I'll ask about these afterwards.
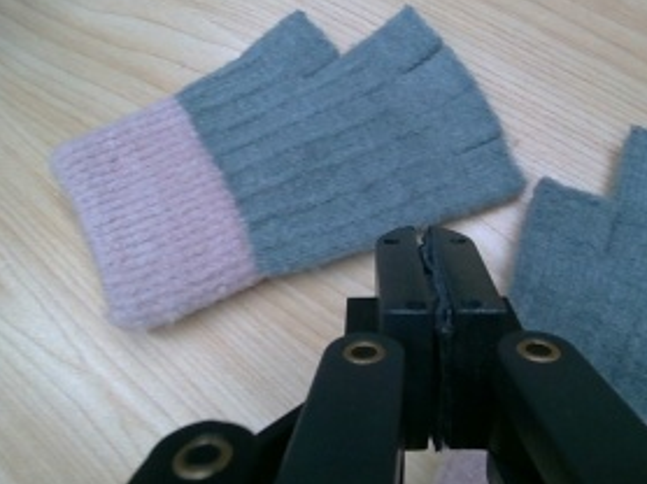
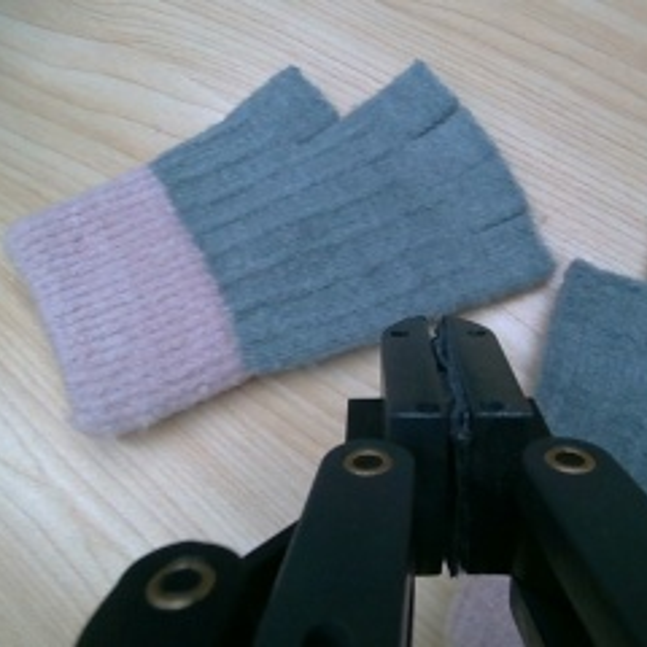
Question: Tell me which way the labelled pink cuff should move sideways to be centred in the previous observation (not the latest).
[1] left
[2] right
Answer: 2

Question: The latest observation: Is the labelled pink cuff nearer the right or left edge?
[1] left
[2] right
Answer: 1

